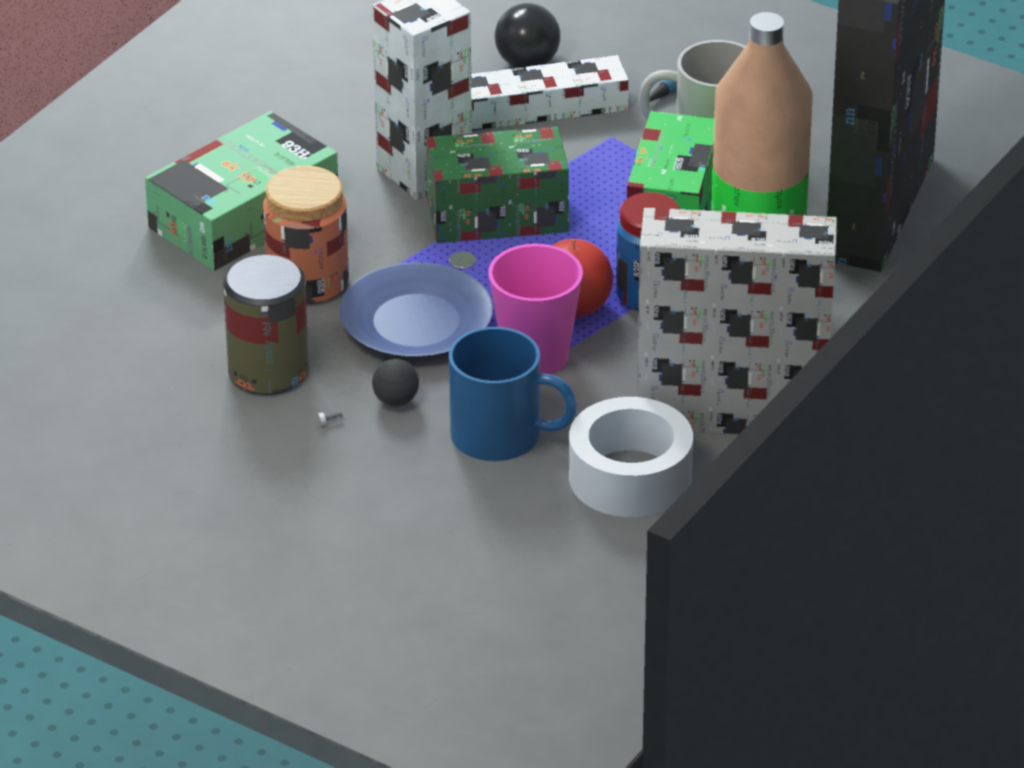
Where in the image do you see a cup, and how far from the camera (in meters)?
[538,298], 3.922 meters

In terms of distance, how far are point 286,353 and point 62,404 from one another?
0.211 meters

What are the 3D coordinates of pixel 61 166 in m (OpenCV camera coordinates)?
(-0.440, -0.213, 4.162)

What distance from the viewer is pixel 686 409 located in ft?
12.539

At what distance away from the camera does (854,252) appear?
401.9 cm

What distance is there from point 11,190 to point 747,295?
804 millimetres

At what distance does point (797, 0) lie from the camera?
438.7cm

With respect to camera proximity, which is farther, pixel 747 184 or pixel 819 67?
pixel 819 67

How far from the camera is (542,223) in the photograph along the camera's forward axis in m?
4.063

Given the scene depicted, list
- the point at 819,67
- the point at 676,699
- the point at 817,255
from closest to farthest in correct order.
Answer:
the point at 676,699 < the point at 817,255 < the point at 819,67

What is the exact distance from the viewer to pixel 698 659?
3.270 meters

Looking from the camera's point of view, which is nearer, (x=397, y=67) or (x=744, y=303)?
(x=744, y=303)

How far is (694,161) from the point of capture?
13.242 feet

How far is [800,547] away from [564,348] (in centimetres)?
57.3

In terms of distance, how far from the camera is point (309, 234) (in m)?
3.930

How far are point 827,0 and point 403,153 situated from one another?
78.13 inches

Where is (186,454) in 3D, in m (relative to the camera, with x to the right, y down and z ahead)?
(-0.292, 0.063, 3.816)

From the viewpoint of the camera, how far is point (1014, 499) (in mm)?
3782
